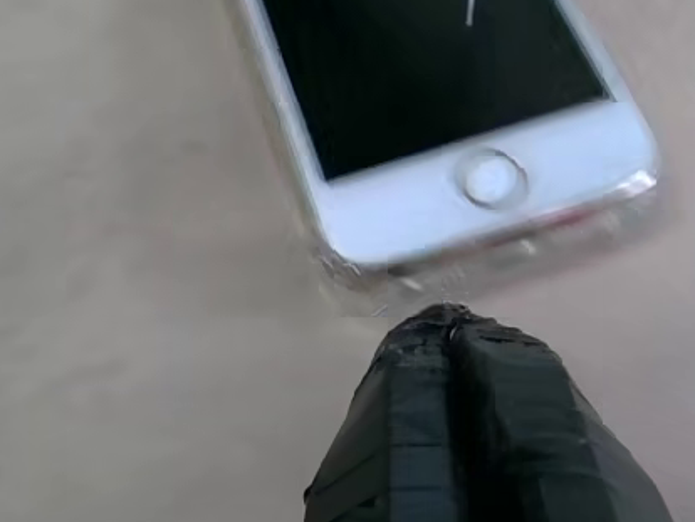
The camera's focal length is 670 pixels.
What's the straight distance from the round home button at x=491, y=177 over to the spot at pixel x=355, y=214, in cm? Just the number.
2.3

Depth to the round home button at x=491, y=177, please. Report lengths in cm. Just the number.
10.6

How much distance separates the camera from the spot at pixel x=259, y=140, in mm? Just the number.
121

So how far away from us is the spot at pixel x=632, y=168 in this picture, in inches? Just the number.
4.2

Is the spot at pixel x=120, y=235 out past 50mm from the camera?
Yes

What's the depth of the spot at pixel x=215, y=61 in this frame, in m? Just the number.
0.126

